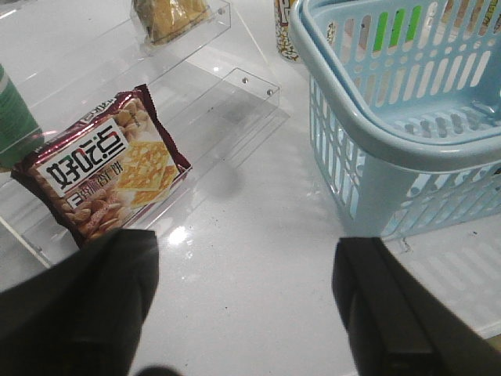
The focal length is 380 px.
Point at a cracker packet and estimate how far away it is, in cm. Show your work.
Location: (115, 164)
Endpoints: (47, 206), (165, 130)
Span in the image = √((165 - 47)² + (206 - 130)²) = 140 px
Actual span ≈ 13.8 cm
Distance from the camera = focal length × actual span / span in the image = 380 × 13.8 / 140 = 37.5 cm
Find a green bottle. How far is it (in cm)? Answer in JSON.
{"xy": [21, 137], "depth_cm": 34.3}
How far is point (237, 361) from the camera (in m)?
0.341
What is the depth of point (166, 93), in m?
0.576
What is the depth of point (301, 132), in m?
0.513
